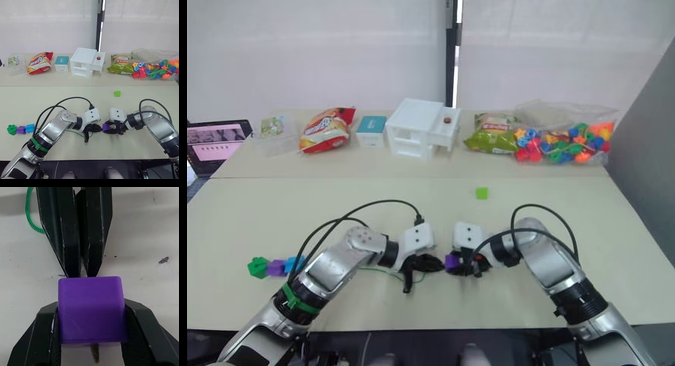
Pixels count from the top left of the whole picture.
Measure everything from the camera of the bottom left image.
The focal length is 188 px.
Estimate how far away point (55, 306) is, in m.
0.087
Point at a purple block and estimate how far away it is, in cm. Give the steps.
Pixel: (90, 315)
Opposite edges: (58, 311), (125, 308)
Span in the image = √((125 − 58)² + (311 − 308)²) = 67 px
True span ≈ 2.9 cm
Depth = focal length × true span ÷ span in the image = 188 × 2.9 ÷ 67 = 8.1 cm
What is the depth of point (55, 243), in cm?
8.9
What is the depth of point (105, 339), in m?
0.075
